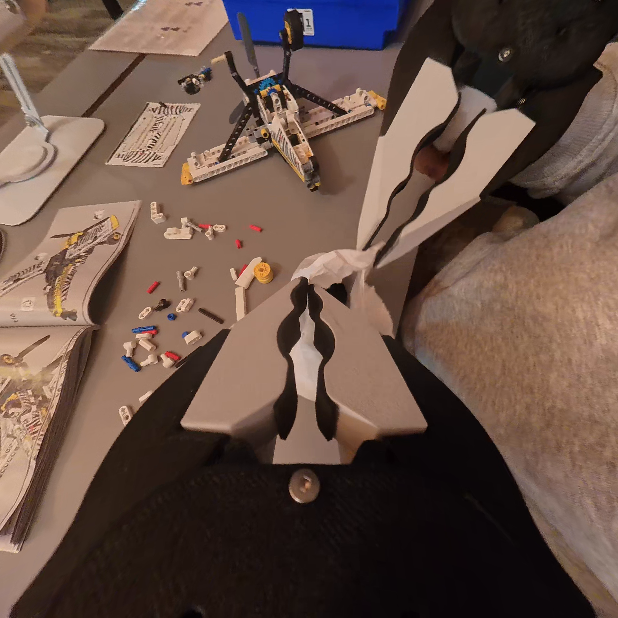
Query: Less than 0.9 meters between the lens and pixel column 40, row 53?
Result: No.
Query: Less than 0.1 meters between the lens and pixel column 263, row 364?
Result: Yes.
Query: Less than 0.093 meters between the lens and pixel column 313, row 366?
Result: No.
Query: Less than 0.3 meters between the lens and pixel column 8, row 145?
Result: No.
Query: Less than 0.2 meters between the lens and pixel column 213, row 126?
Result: No.
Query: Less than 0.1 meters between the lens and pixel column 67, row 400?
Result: No.
